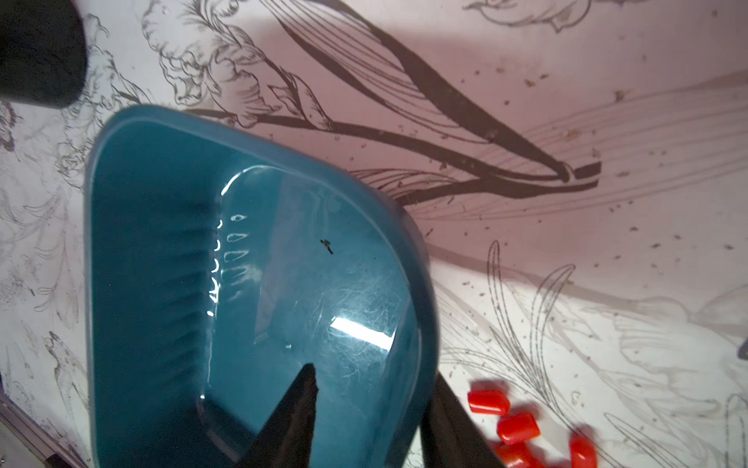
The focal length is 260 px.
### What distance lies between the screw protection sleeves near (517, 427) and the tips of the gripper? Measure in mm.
87

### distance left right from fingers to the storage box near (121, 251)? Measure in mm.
left 137

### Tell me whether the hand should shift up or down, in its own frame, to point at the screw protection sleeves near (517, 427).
down

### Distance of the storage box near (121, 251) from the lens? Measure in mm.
145

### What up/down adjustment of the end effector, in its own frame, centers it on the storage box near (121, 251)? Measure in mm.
up 13

